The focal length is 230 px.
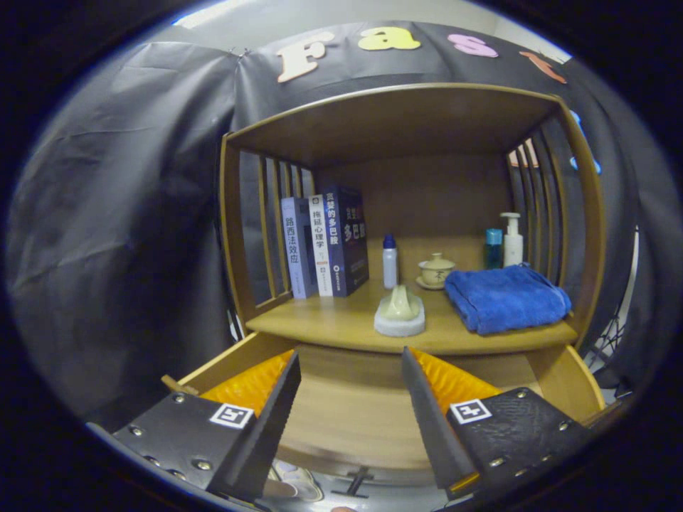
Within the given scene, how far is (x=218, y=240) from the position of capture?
2.174 ft

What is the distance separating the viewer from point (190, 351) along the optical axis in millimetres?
531

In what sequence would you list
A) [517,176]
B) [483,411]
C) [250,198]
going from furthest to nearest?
[250,198] > [517,176] > [483,411]

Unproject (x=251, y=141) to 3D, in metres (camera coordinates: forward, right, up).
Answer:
(0.361, -0.169, 0.244)

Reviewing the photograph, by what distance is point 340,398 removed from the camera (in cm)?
30.1

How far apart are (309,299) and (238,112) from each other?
0.810 meters

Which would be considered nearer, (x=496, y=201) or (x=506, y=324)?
(x=506, y=324)

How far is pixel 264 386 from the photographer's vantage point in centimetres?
9.1

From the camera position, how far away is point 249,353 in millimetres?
331

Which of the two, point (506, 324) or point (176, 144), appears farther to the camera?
point (176, 144)

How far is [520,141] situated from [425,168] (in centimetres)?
25.5

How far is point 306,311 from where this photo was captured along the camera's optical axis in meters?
0.407

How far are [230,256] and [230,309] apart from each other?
415 millimetres

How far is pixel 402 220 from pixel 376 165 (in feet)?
0.592

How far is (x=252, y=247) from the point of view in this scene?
689 mm

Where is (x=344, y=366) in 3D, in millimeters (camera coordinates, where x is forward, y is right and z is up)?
(384, 4, -233)

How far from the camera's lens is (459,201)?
500mm

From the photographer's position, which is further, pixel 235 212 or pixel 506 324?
pixel 235 212

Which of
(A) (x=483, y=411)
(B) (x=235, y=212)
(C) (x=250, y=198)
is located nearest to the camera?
(A) (x=483, y=411)

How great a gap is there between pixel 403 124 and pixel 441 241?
1.081 feet

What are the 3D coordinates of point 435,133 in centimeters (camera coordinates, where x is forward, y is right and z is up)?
(35.9, 17.4, 27.1)

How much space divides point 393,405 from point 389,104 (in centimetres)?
50.5

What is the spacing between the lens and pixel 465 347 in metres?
0.226
